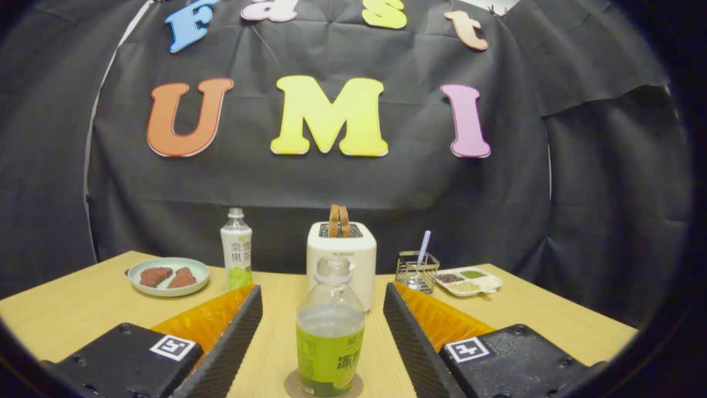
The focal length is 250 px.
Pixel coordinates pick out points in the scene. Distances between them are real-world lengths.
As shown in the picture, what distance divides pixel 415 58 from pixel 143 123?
3.214 feet

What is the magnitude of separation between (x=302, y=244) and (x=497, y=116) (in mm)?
840

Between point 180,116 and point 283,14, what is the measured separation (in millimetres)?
576

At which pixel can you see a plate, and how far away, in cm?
(167,277), 43.1 cm

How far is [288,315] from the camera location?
0.407 meters

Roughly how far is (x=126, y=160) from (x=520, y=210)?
1403 millimetres

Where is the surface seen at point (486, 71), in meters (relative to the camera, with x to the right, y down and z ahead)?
(0.542, -0.556, 0.739)

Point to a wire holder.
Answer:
(418, 271)

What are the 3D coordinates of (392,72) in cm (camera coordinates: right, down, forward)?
(14.1, -47.2, 71.3)

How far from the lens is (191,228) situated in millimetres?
611

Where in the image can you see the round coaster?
(289, 388)

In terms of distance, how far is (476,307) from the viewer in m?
0.419

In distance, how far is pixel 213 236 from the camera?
0.625m

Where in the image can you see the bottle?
[330, 338]

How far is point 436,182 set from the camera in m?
0.725

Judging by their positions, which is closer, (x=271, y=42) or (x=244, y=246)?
(x=244, y=246)

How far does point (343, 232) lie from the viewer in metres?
0.481

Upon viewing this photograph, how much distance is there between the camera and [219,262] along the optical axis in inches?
24.76

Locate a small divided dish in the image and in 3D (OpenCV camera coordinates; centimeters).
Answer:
(466,281), at (27.9, 23.0, 52.6)

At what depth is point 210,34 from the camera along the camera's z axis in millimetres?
597

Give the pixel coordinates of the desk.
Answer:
(82, 311)

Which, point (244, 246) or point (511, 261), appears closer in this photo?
point (244, 246)
